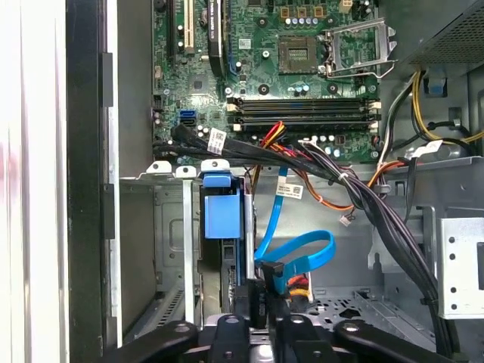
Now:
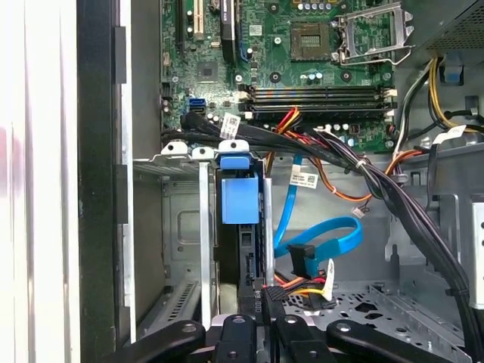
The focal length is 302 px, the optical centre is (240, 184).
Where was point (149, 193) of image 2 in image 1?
[140, 203]
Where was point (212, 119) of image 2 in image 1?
[201, 131]
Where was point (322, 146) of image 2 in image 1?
[307, 158]
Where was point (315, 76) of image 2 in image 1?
[302, 89]
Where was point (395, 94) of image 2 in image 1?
[379, 106]
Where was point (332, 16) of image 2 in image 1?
[319, 30]
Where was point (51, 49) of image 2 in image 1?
[47, 62]
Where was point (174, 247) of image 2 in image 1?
[166, 254]
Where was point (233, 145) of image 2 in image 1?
[214, 164]
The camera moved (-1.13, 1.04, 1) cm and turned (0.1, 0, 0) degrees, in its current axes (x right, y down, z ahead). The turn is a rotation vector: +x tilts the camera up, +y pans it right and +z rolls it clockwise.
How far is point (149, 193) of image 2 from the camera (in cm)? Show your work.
Same point in image 1: (140, 203)
Lens distortion: small
With the camera's turn undone = (140, 203) rotated by (-0.1, 0, 0) degrees = (140, 204)
Disparity in y = 204 - 193 = 11 px
Pixels from centre = 204 - 184 = 20 px
Depth = (focal length · move down - pixels from centre · move ahead) / disparity = (302 · 1.04 - 20 · 1) / 11 = (314.08 - 20) / 11 = 294.08 / 11 = 26.7 cm
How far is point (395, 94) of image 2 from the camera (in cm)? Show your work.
Same point in image 1: (379, 106)
Lens distortion: small
With the camera's turn undone = (379, 106) rotated by (-0.1, 0, 0) degrees = (379, 107)
Disparity in x = 379 - 395 = -16 px
Pixels from centre = 379 - 240 = 139 px
Depth = (focal length · move right - pixels from centre · move ahead) / disparity = (302 · (-1.13) - 139 · 1) / (-16) = (-341.26 - 139) / (-16) = -480.26 / (-16) = 30.0 cm
